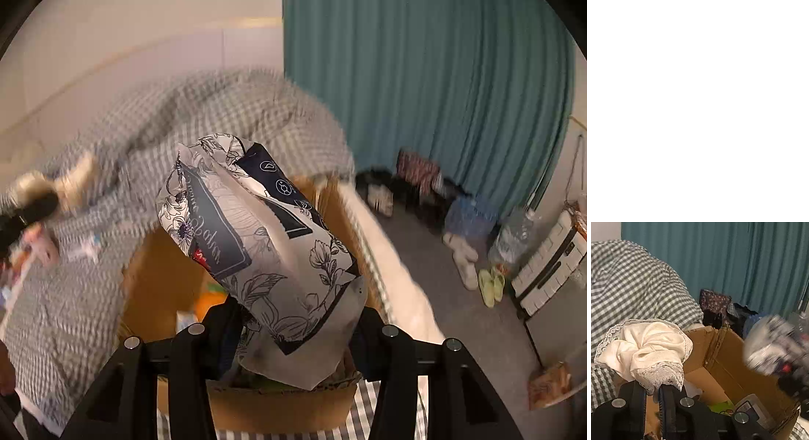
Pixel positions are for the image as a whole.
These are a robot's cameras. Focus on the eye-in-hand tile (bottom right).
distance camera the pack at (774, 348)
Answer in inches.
approx. 7.2 in
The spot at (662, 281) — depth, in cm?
approx. 57.0 cm
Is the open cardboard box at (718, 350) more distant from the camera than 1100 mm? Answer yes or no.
no
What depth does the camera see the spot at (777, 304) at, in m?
approx. 2.095 m
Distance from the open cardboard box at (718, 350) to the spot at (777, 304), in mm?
approx. 1913 mm
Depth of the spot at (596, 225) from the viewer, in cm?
approx. 91.9 cm
